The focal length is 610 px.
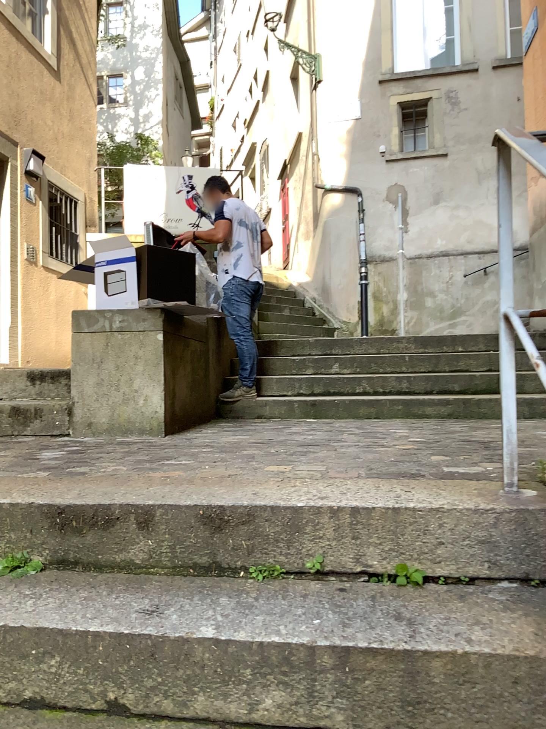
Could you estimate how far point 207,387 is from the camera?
13.3ft

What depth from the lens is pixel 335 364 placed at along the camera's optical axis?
478 centimetres

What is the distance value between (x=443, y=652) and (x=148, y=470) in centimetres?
113

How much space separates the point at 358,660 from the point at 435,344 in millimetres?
3992

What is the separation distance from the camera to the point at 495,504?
1380 millimetres

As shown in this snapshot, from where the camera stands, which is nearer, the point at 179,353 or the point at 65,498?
the point at 65,498

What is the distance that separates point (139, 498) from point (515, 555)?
0.90 meters

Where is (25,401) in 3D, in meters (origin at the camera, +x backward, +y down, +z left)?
(-3.24, 0.21, 1.33)

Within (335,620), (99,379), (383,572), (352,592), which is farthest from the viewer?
(99,379)

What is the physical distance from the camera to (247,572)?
4.82ft

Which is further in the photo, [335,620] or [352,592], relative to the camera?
[352,592]

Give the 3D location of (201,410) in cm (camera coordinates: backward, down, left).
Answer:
(-384, 30, 46)

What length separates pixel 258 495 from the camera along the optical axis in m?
1.51

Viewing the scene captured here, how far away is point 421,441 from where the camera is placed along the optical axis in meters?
2.53

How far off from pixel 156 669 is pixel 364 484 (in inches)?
27.1

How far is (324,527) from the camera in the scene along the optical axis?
1437 millimetres

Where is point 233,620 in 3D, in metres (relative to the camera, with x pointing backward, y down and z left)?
(-1.20, 0.51, 0.08)

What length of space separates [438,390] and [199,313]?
188cm

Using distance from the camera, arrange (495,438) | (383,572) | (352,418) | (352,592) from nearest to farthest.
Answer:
(352,592) < (383,572) < (495,438) < (352,418)

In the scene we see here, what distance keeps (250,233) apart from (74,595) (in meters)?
3.43

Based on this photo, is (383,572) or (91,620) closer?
(91,620)

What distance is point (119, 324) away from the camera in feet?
10.3

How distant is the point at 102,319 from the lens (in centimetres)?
314
